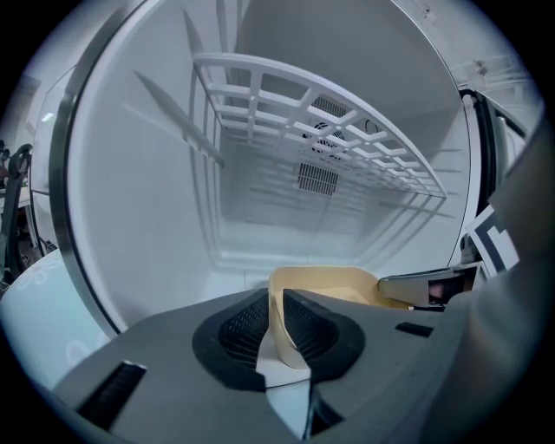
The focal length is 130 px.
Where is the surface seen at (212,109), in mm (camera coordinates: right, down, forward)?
(-56, -95, 84)

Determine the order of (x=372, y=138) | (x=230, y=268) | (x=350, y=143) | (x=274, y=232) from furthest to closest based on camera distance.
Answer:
(x=274, y=232), (x=230, y=268), (x=350, y=143), (x=372, y=138)

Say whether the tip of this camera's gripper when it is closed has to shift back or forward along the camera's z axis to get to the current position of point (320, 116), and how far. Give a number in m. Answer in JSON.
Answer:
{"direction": "back", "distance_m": 0.030}

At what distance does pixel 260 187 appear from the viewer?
0.750 feet

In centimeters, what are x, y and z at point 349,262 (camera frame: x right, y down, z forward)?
(18.9, 10.6, 30.9)

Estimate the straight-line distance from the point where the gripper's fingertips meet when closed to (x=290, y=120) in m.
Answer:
0.141

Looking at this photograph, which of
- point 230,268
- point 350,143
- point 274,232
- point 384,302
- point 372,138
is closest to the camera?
point 372,138

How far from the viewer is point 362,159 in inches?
5.67

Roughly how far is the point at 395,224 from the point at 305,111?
299 millimetres

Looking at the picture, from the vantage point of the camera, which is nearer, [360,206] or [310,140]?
[310,140]

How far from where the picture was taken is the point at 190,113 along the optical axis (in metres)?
0.060

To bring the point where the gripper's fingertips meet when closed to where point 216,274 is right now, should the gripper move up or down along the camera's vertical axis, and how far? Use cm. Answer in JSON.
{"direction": "down", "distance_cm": 3.5}

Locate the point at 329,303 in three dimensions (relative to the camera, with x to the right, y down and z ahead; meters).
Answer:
(0.035, 0.054, 0.075)

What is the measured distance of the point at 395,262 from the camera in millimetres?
219

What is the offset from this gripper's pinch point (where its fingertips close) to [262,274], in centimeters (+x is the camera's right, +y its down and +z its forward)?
(-3.6, 4.3, 11.9)

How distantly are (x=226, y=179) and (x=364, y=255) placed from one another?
14.38 inches

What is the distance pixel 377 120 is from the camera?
63 millimetres

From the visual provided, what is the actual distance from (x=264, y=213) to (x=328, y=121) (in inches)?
7.20

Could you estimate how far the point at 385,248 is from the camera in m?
0.250

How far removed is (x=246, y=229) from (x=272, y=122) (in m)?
0.183

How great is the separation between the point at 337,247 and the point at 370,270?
0.105 m

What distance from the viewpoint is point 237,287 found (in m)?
0.191

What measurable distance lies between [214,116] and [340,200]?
272 mm

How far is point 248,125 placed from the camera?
11.6cm

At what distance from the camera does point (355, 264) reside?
306 mm

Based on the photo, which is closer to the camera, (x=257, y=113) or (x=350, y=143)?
(x=257, y=113)
